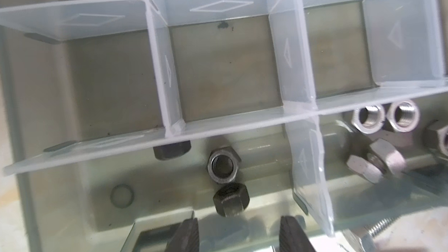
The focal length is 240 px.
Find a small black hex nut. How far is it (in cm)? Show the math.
Pixel: (231, 198)
Edges: (214, 205), (248, 194)
Apparent size = √((248 - 214)² + (205 - 194)²) = 36 px
Real size ≈ 2.3 cm
Distance from the camera = focal length × real size / apparent size = 240 × 2.3 / 36 = 15.3 cm
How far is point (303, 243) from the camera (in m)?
0.077
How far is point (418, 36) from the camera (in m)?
0.142
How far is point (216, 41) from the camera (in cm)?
16.7
